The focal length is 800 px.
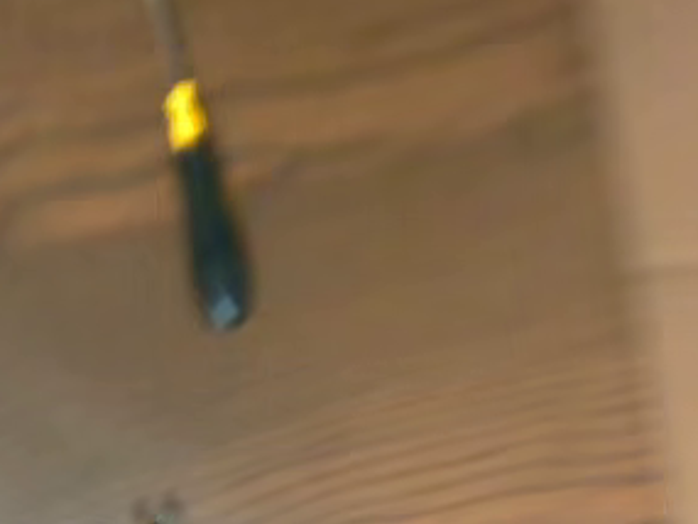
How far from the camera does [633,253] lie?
39.8cm

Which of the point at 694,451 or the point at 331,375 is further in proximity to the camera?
the point at 694,451

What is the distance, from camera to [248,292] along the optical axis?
330 millimetres

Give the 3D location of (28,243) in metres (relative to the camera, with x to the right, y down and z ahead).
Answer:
(-0.131, -0.008, 0.310)

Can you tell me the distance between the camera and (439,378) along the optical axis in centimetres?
36.6

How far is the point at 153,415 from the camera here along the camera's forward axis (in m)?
0.324

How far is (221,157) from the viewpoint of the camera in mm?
338

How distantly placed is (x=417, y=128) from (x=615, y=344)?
0.446 ft

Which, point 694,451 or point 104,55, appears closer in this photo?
point 104,55

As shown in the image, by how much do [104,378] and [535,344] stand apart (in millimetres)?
194

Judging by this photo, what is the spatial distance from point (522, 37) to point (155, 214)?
0.183 meters

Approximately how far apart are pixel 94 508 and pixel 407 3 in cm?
25.6

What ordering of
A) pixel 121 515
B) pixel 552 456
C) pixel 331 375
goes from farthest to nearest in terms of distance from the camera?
pixel 552 456 > pixel 331 375 > pixel 121 515

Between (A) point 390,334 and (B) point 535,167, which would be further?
(B) point 535,167

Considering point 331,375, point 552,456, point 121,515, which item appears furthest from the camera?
point 552,456

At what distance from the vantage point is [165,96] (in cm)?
33.1

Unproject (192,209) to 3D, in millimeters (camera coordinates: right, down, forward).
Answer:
(-65, -22, 327)

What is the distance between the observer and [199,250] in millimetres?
323

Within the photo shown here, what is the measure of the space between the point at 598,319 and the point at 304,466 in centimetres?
15.2

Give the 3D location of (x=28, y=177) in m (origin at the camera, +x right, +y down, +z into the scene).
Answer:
(-0.131, -0.035, 0.311)

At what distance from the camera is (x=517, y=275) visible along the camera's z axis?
379 mm

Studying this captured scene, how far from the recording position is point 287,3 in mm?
350

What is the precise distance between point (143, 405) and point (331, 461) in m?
0.087
